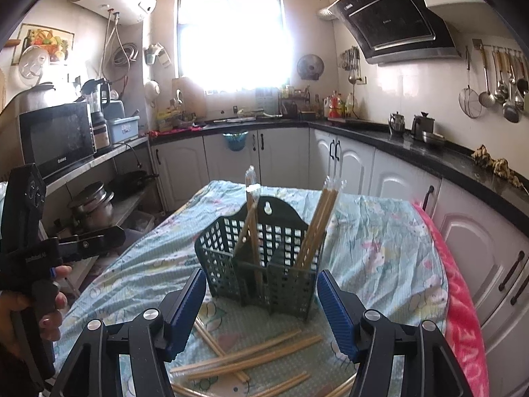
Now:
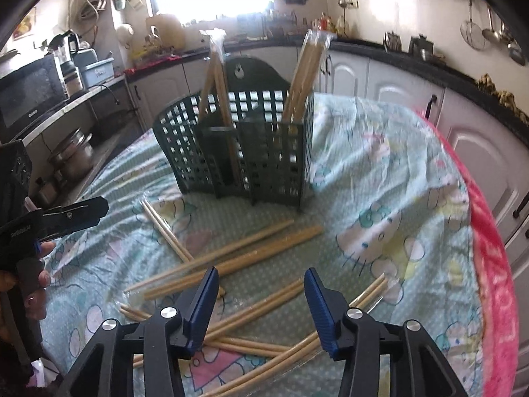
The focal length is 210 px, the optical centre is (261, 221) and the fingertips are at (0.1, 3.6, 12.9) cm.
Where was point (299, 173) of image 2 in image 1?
[309, 294]
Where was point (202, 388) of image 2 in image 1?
out of view
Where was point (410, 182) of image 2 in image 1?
[397, 289]
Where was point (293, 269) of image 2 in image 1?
[299, 365]
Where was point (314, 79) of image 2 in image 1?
[327, 220]
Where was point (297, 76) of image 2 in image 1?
[313, 219]
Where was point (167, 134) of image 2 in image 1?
[205, 250]
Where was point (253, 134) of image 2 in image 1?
[277, 273]
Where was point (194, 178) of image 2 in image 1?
[224, 288]
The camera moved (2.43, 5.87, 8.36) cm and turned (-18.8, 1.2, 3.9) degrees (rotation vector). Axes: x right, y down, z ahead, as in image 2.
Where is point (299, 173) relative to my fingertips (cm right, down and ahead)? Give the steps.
Match in image 1: (309, 294)
Lens distortion: too large to triangulate
Depth ≈ 20.1 cm
Right of the camera = (x − centre x) × depth / focal length = (299 − 261) × 20.1 / 210 = 3.6 cm
Down from the camera = (y − centre y) × depth / focal length = (173 − 221) × 20.1 / 210 = -4.6 cm
Offset = (right, down, depth) − fingertips = (3.6, -4.6, 20.1) − (0.1, 3.6, 12.9) = (3.5, -8.2, 7.2) cm
Would the fingertips close on that exact spot? no
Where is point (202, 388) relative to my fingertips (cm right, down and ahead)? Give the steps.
Match in image 1: out of view, so can't triangulate
Depth ≈ 12.4 cm
Right of the camera ≈ -4.8 cm
Down from the camera ≈ 13.5 cm
Offset = (right, down, depth) − fingertips = (-4.8, 13.5, 12.4) − (0.1, 3.6, 12.9) = (-4.9, 9.9, -0.5) cm
Would the fingertips close on that exact spot? no
